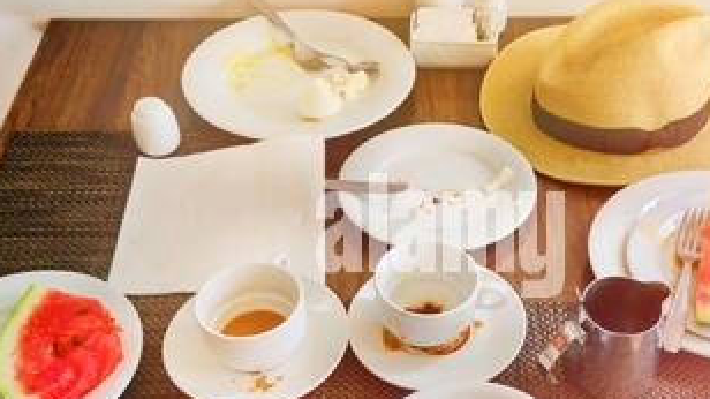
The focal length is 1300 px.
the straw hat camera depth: 1.166 m.
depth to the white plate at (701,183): 1.158 m.
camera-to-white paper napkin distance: 1.148 m.
